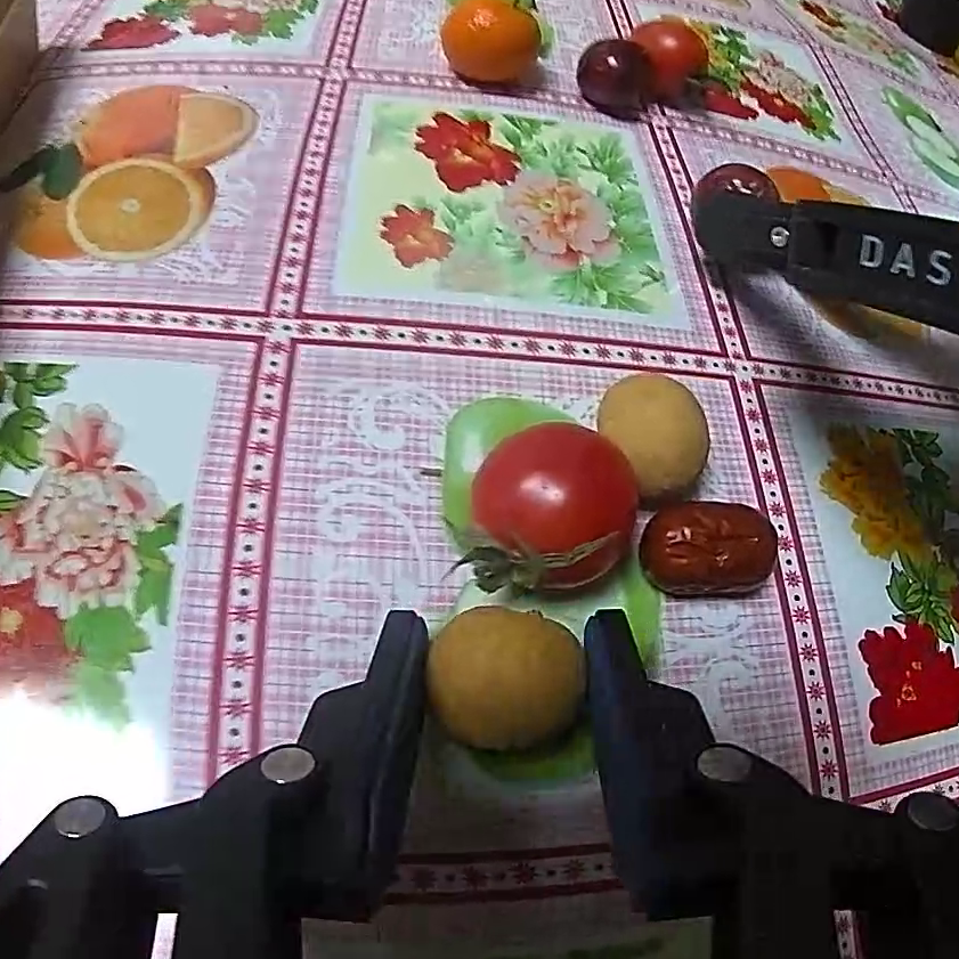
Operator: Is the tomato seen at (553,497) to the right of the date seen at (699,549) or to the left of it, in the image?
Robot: left
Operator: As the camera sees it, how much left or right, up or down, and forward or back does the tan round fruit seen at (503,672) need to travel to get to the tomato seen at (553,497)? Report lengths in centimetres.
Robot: right: 0.9 cm, up: 2.8 cm, forward: 1.4 cm
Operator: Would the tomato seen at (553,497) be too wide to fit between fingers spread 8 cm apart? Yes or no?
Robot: no
